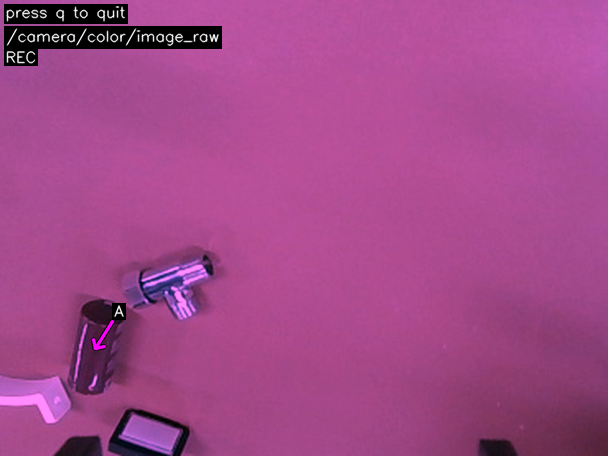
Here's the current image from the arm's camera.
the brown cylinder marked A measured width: 28mm
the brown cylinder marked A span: 67mm
